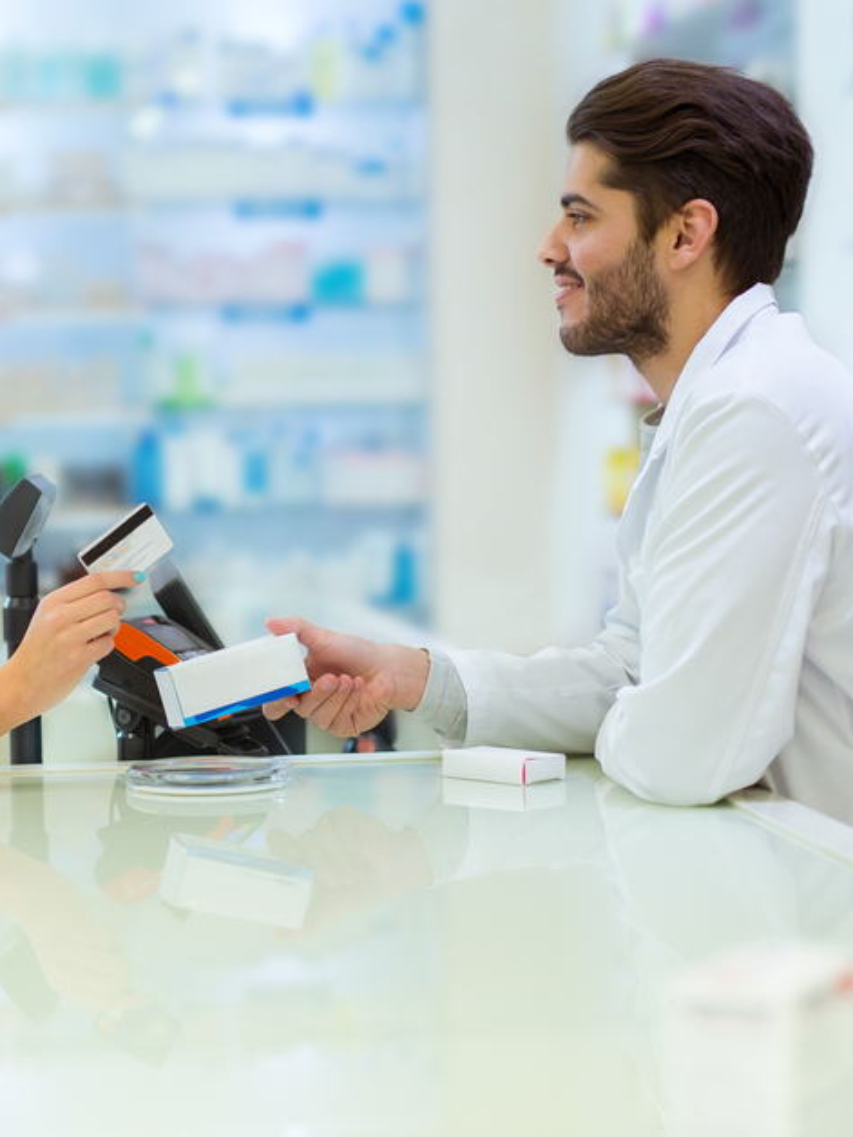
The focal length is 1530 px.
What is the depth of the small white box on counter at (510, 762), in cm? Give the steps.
Edge pixels: (441, 760), (565, 771)
Real size ≈ 13.0 cm
Apparent size = √((565 - 441)² + (771 - 760)²) = 124 px
Distance = focal length · real size / apparent size = 1530 · 13.0 / 124 = 160.4 cm
